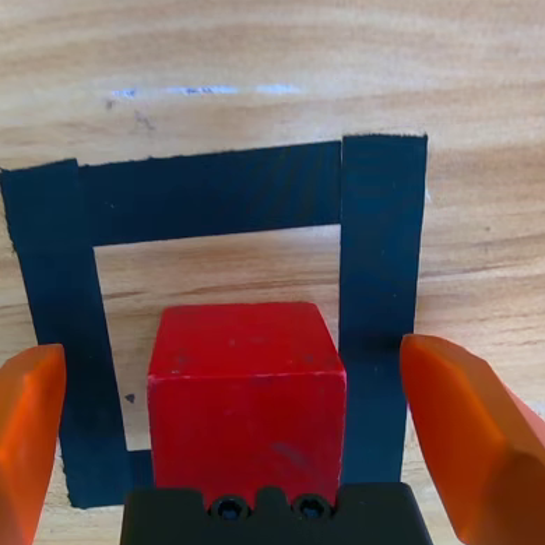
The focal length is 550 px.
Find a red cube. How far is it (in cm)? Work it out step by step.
Position in the image: (246, 378)
Edges: (148, 403), (344, 403)
Apparent span = 344 − 148 = 196 px
True span ≈ 3.8 cm
Depth = focal length × true span / apparent span = 550 × 3.8 / 196 = 10.7 cm
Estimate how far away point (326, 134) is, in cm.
12.8
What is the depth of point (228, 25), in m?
0.12
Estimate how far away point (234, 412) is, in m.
0.11
